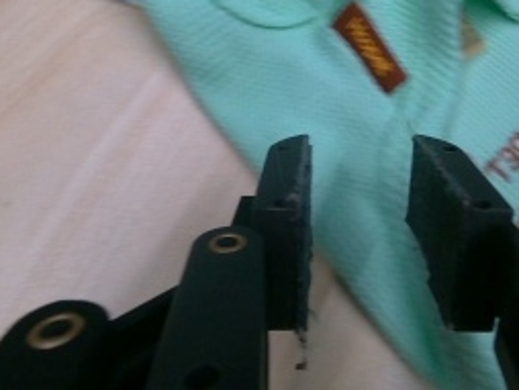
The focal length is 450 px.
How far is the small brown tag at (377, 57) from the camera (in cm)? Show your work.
Actual span ≈ 3.0 cm
Endpoints: (343, 13), (399, 84)
Span in the image = sqrt((399 - 343)^2 + (84 - 13)^2) = 90 px
Depth = focal length * actual span / span in the image = 450 * 3.0 / 90 = 15.0 cm
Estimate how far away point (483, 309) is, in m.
0.08
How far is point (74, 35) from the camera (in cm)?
14.7
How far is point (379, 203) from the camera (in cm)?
12.0
